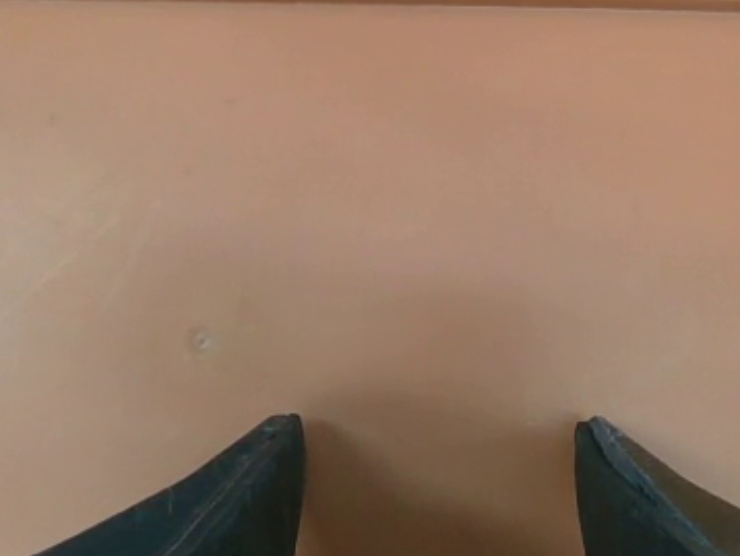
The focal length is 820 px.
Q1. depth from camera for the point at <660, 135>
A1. roughly 6.1 inches

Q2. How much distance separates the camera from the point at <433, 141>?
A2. roughly 6.3 inches

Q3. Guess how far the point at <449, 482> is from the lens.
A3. roughly 5.9 inches

